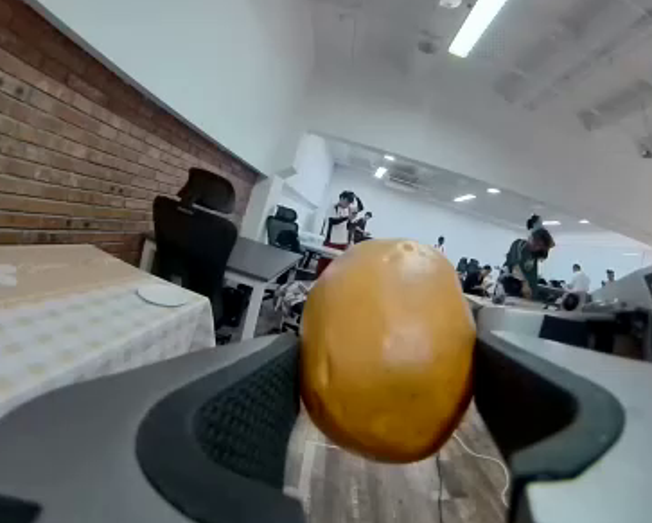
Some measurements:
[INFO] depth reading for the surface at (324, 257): 3.9 m
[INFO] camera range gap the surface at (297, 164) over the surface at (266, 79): 1.2 m
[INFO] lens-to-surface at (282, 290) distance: 2.4 m
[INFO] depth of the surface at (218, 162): 2.2 m
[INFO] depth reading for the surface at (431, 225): 5.8 m
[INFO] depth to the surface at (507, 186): 3.0 m
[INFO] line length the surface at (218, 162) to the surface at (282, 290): 1.2 m
